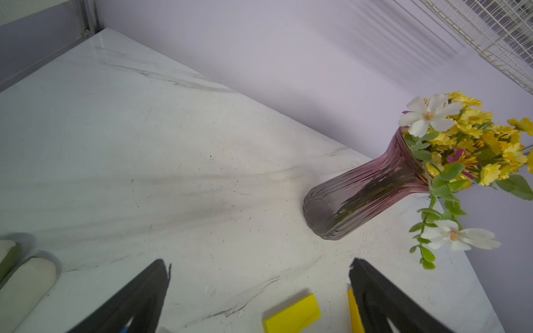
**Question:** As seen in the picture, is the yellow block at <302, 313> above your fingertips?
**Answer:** no

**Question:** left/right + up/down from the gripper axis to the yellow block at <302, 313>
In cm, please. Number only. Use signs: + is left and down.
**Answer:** (-6.1, 22.9)

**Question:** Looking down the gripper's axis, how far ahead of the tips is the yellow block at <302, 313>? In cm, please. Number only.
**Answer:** 9.4

